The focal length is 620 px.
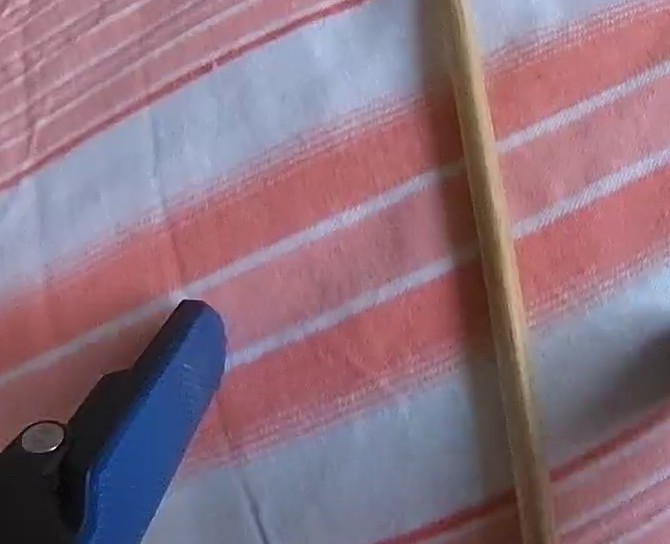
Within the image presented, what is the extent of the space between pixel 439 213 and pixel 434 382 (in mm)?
32

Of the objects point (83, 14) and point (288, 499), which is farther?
point (83, 14)

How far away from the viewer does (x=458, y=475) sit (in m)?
0.11

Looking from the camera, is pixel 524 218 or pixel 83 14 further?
pixel 83 14

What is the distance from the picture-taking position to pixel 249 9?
13.3 centimetres

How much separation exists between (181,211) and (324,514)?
0.223 ft

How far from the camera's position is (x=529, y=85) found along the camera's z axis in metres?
0.12

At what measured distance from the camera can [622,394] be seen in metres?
0.11

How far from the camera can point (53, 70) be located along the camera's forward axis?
0.14 metres

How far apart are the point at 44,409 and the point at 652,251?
5.34 inches

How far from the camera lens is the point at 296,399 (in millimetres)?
120

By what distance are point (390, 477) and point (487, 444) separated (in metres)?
0.02

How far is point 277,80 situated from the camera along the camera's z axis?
0.424 feet

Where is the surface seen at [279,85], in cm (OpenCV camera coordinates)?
(-1.3, -3.9, 12.9)

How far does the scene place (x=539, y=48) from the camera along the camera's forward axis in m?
0.12

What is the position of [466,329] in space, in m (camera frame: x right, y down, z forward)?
(0.024, 0.011, 0.115)

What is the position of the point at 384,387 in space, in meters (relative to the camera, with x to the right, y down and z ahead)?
(0.009, 0.022, 0.116)

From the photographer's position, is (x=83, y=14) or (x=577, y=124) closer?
(x=577, y=124)

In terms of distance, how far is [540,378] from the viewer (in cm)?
11.1

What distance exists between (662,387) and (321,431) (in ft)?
0.21

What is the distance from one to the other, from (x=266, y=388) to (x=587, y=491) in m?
0.06
